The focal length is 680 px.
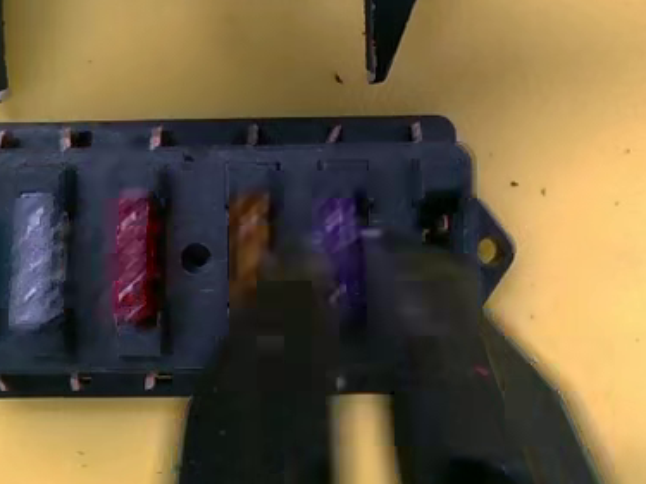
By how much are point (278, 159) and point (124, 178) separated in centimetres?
2.5

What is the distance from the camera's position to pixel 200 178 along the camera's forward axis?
0.105m

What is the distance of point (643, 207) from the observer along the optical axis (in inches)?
5.40

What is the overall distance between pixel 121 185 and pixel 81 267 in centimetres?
1.5

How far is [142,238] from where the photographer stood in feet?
0.330

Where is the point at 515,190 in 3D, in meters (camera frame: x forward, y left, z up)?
(0.134, -0.038, 0.010)

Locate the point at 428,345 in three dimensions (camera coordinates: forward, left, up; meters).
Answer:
(0.073, -0.011, -0.011)

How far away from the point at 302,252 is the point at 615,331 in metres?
0.075

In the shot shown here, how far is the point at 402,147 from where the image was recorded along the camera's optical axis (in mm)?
108

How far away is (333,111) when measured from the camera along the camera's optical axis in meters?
0.132

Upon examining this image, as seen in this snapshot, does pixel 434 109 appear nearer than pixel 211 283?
No

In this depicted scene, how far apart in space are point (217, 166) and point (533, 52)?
0.072 m

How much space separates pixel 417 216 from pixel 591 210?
0.157 ft

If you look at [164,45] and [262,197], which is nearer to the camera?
[262,197]

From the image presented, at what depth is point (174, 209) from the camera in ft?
0.346

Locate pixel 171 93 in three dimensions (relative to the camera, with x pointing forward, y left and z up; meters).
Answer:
(0.133, 0.031, 0.030)

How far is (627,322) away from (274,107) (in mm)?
82

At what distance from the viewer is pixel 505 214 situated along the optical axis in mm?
134

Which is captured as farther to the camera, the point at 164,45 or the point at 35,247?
the point at 164,45

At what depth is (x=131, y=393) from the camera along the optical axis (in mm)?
121

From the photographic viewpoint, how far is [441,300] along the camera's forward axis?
82 millimetres
